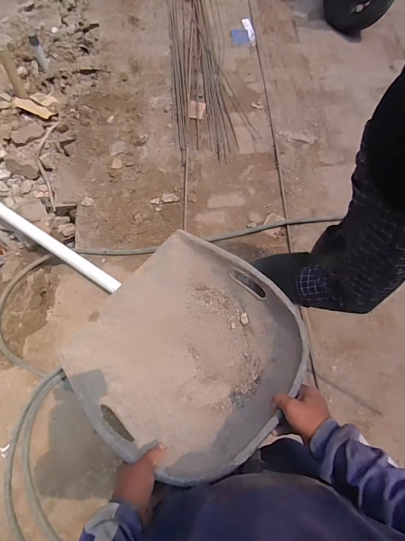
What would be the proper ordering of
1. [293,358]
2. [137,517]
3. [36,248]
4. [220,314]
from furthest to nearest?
[36,248] > [220,314] > [293,358] > [137,517]

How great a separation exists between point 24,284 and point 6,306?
129 millimetres

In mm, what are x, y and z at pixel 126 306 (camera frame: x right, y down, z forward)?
(-162, 76, 698)

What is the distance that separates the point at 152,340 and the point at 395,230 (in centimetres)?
53.0

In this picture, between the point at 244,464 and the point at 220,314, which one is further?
the point at 220,314

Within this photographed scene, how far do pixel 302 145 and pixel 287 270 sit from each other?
42.07 inches

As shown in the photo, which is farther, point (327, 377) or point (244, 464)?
point (327, 377)

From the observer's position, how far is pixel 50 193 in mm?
1817

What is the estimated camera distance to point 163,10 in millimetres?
2262

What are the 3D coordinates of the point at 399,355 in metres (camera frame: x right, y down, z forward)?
(0.859, 0.370, 1.433)

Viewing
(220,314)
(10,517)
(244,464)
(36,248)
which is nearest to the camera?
(244,464)

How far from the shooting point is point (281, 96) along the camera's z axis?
200.3cm

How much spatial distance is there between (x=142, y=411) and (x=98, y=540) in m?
0.235

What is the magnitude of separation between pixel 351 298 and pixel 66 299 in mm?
1197

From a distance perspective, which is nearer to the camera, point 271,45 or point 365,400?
point 365,400

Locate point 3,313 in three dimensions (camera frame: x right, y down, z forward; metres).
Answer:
(-0.933, 0.203, 1.543)

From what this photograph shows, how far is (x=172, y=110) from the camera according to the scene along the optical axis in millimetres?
1917

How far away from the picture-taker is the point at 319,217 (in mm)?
1661

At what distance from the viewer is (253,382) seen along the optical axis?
652 millimetres

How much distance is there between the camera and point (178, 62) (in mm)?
2052

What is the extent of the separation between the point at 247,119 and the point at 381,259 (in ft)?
4.834

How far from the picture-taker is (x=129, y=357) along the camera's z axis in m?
0.671

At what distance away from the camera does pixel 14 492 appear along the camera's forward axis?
1189mm
